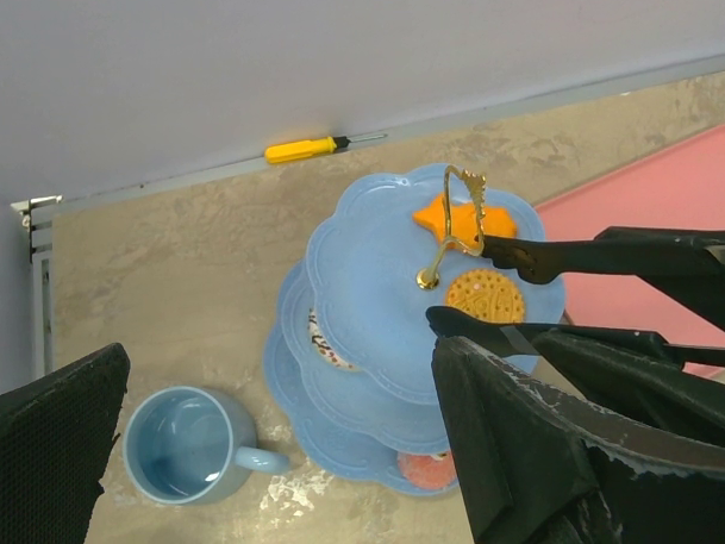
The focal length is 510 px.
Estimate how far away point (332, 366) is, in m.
0.390
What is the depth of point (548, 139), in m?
0.588
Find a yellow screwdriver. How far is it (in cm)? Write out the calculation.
Position in the image: (301, 150)
Edges: (264, 157), (383, 133)
Span in the image = √((383 - 264)² + (157 - 133)²) = 121 px
Physical span ≈ 14.5 cm
Distance from the camera = focal length · physical span / span in the image = 510 · 14.5 / 121 = 61.1 cm
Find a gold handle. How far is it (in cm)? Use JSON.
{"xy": [427, 281], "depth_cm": 31.7}
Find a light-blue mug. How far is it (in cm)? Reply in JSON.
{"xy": [193, 457], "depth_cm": 47.1}
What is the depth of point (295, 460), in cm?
47.8
